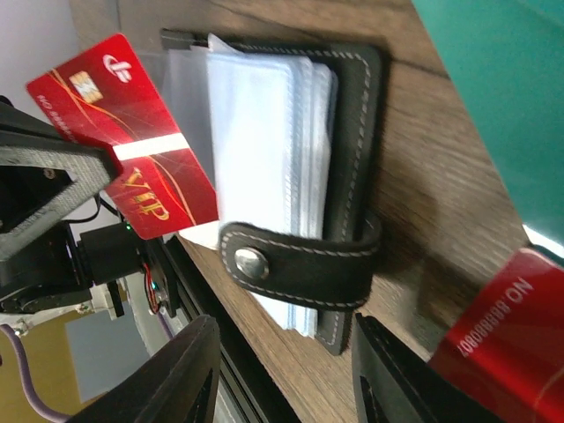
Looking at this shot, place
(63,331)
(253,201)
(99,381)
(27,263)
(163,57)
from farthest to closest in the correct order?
(63,331), (99,381), (27,263), (163,57), (253,201)

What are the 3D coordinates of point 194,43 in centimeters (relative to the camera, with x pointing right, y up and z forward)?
(-4.0, 7.8, 15.8)

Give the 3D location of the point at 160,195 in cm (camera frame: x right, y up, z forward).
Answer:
(-5.6, 0.8, 16.1)

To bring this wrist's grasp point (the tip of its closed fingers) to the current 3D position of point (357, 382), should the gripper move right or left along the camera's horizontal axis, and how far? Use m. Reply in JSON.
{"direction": "right", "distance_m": 0.019}

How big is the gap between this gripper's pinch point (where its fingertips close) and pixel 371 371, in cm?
2.5

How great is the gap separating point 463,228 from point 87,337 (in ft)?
13.423

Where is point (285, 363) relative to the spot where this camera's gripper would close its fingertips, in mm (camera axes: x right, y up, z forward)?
(1, -44, 82)

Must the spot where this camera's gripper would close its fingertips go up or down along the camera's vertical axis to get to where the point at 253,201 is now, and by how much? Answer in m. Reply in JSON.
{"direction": "up", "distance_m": 0.038}

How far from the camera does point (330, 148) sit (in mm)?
97

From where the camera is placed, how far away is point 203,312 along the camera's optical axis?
0.936 ft

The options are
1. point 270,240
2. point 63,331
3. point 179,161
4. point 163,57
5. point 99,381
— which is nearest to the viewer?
point 270,240

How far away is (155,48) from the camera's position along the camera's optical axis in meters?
0.212

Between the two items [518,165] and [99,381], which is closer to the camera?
[518,165]

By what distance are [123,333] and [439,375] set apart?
3.952 meters

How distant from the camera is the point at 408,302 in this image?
95 mm

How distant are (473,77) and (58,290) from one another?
0.384m

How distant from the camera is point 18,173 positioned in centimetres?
17.3

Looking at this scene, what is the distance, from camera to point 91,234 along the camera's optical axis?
14.71 inches

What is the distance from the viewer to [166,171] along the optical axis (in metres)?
0.153

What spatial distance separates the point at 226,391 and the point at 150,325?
0.396 meters

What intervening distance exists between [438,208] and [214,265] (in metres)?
0.176

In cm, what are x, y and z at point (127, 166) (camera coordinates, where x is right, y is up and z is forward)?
(-6.9, 2.0, 15.5)

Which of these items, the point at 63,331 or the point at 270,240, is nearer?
the point at 270,240

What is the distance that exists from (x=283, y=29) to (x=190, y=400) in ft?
0.349

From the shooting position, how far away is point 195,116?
6.33 inches

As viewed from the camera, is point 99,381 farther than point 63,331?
No

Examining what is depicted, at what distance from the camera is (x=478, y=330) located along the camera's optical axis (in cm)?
7.6
